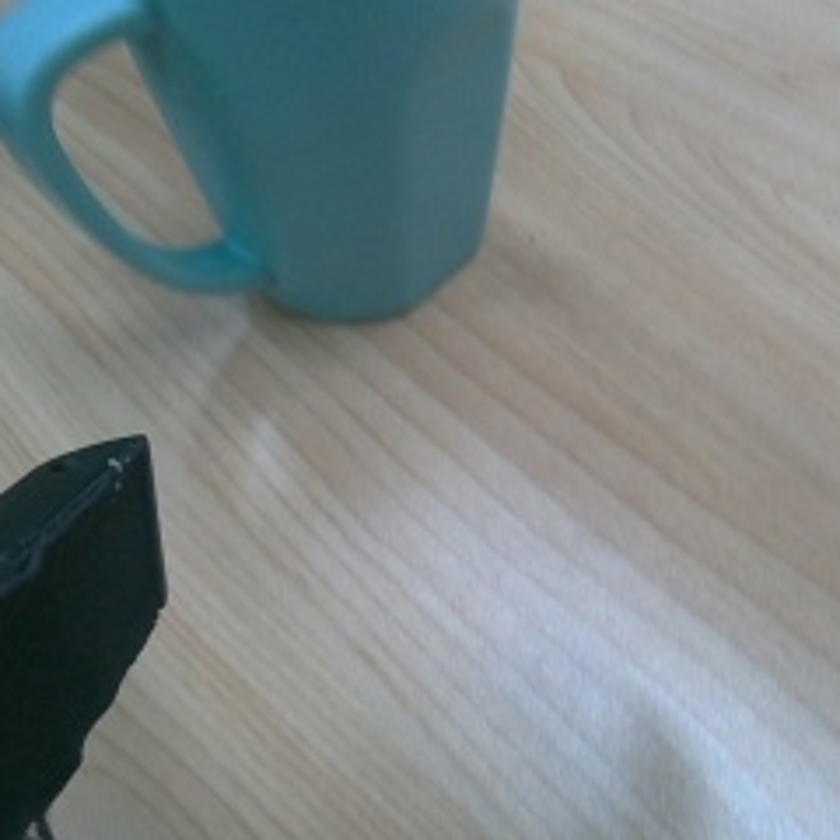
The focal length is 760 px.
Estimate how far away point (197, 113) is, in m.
0.15
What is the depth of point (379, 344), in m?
0.20
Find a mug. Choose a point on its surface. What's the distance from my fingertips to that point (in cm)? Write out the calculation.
Where the fingertips would meet: at (506, 463), depth ≈ 11.2 cm
Mug: at (320, 148), depth ≈ 14.9 cm
Ahead = object depth − fingertip depth = 14.9 − 11.2 = 3.7 cm
Right of the fingertips ≈ -3.4 cm
Down from the fingertips ≈ -6.0 cm
Total distance = √(ahead² + right² + down²) = √(3.7² + (-3.4)² + (-6.0)²) = 7.8 cm
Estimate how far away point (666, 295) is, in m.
0.20
